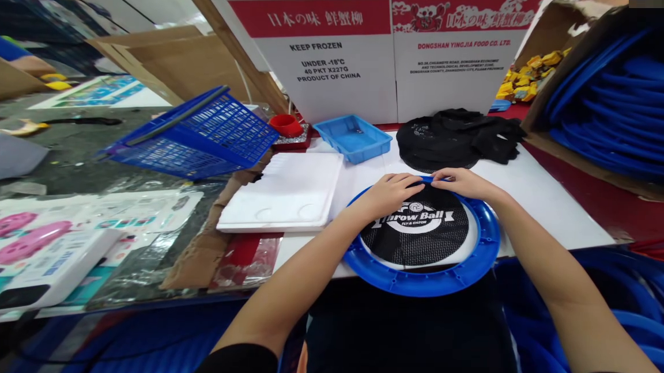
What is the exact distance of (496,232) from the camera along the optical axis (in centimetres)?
26.0

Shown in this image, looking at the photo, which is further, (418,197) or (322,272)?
(418,197)

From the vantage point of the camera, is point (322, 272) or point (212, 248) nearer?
point (322, 272)

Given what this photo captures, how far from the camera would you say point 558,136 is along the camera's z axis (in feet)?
1.08

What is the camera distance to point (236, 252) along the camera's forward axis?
430 millimetres

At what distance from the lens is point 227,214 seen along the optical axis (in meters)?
0.44

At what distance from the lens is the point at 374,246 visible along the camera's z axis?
33.8 cm

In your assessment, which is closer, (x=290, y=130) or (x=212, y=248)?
(x=212, y=248)

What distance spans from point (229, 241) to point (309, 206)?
0.18 metres

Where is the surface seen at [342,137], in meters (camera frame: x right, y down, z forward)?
(0.033, -0.198, 0.600)

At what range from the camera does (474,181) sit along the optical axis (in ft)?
0.90

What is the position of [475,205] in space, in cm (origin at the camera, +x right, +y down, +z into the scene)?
(27.3, 5.1, 29.8)

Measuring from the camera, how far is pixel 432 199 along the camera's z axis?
13.97 inches

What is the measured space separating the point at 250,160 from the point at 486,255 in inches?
19.67

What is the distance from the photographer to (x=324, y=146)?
0.57 metres

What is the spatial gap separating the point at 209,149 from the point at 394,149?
372 mm

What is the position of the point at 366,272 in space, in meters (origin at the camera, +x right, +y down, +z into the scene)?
(0.052, 0.182, 0.298)

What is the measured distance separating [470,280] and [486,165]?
34.9cm

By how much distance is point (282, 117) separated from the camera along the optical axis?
0.60 metres

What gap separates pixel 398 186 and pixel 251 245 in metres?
0.31

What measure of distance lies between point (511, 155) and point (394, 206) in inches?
15.44
